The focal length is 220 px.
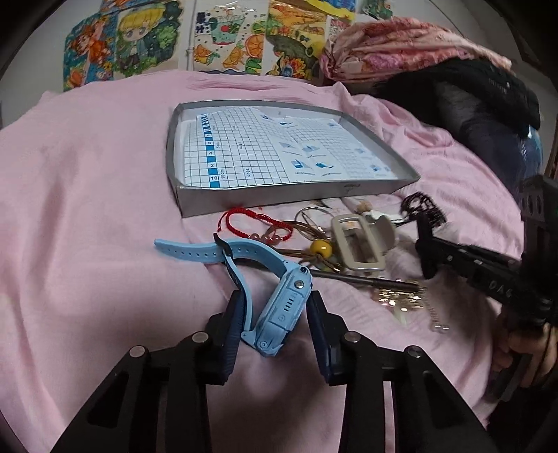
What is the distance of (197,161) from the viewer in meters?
0.222

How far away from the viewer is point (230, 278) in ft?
0.472

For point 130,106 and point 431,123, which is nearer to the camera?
point 130,106

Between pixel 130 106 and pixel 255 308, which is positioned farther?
pixel 130 106

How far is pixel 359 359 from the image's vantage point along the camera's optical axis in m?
0.064

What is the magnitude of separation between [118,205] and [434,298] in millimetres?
273

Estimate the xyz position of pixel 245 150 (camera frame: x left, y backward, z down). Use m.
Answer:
(0.038, -0.254, -0.117)

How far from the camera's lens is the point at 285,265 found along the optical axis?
12.6 centimetres

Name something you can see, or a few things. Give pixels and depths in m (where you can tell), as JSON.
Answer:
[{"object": "blue smartwatch", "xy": [286, 307], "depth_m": 0.109}, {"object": "pink blanket", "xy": [87, 216]}]

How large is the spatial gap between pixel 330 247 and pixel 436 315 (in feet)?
0.368

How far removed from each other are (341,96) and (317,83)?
0.429 m

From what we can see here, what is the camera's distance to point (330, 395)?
0.314ft

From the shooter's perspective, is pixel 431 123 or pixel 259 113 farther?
pixel 431 123

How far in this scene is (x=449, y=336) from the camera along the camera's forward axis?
0.392 ft

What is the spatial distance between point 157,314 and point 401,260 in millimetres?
194

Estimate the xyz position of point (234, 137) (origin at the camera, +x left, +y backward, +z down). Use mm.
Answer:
(57, -268, -147)

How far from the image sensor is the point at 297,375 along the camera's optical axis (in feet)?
0.329

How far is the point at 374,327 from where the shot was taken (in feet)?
0.406
